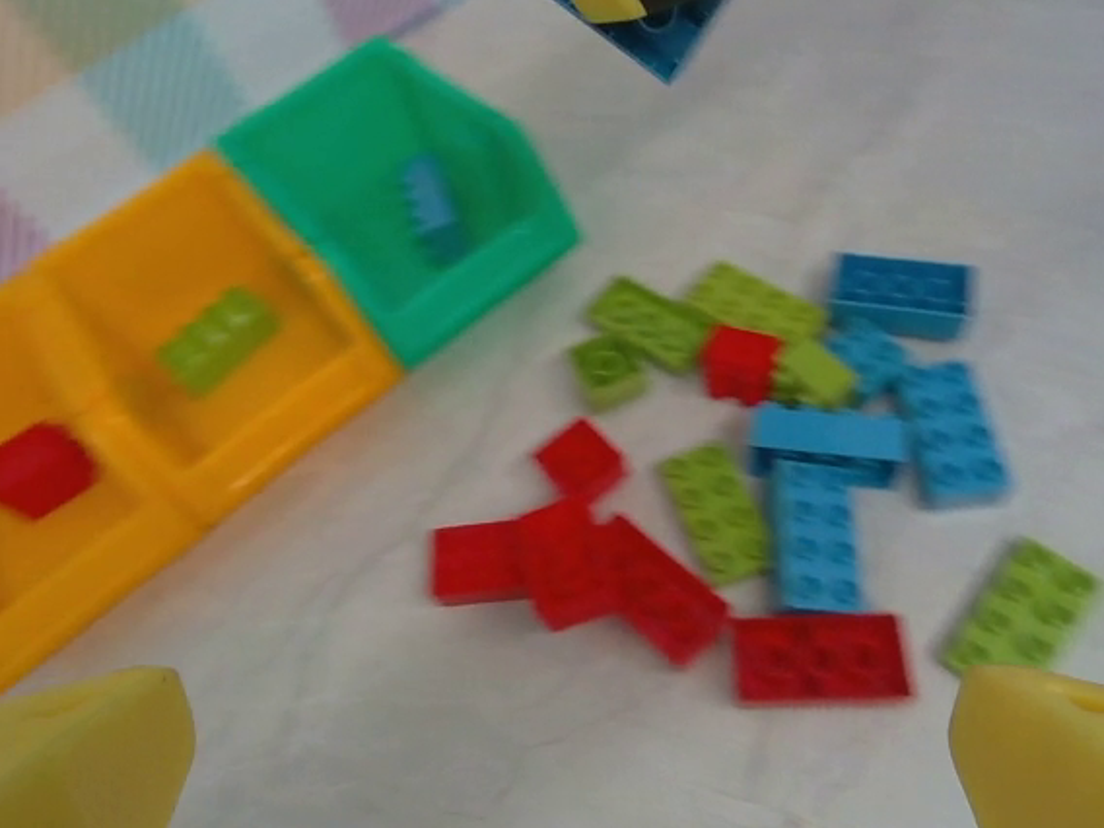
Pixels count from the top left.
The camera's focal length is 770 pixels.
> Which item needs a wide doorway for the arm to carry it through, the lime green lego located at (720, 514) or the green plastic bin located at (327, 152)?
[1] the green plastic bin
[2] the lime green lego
[1] the green plastic bin
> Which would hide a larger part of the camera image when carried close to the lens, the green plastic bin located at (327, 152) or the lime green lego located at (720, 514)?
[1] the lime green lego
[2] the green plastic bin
[2] the green plastic bin
